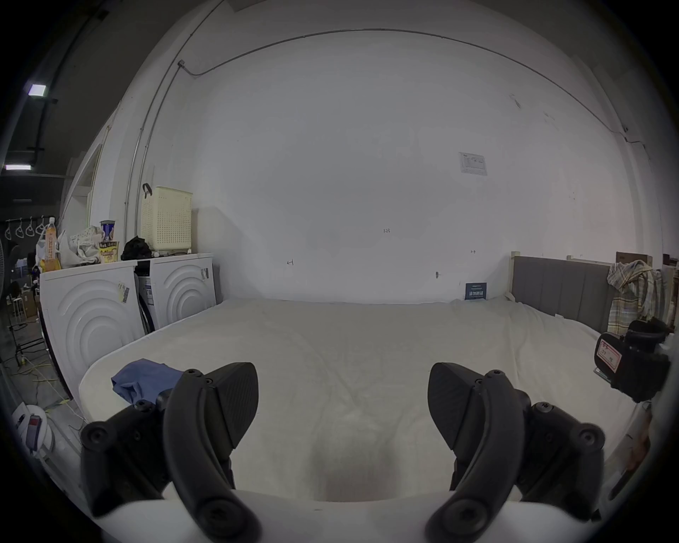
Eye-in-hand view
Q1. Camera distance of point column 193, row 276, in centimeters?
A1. Approx. 109.3 centimeters.

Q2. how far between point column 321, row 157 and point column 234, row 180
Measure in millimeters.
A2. Approx. 714 millimeters.

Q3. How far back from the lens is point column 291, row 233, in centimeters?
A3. Approx. 133.2 centimeters.

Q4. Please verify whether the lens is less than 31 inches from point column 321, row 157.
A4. No.

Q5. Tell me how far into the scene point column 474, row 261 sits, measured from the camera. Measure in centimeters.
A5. Approx. 118.2 centimeters.

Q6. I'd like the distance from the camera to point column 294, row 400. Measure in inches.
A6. Approx. 15.7 inches.

